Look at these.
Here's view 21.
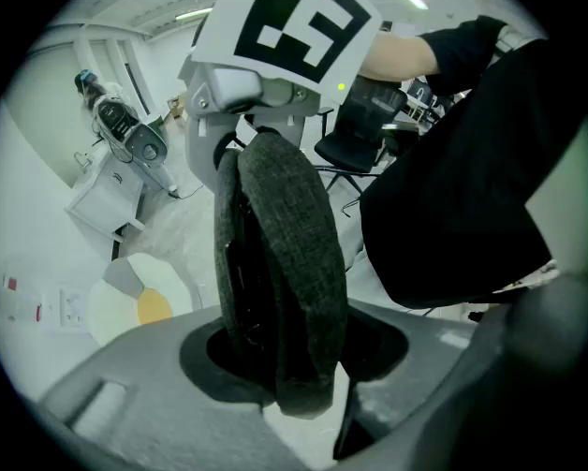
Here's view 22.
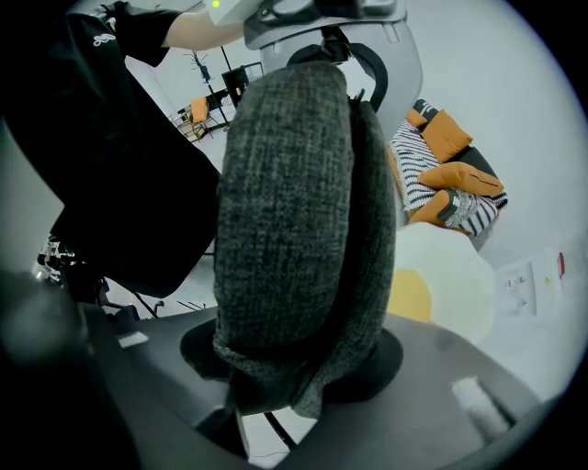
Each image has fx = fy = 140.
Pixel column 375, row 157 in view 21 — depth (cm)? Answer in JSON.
{"value_cm": 102.3}
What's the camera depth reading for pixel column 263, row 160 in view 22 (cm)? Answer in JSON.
{"value_cm": 4.4}
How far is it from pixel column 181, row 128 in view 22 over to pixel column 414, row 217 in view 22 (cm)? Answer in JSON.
{"value_cm": 428.9}
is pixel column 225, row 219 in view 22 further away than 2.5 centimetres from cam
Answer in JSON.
{"value": true}
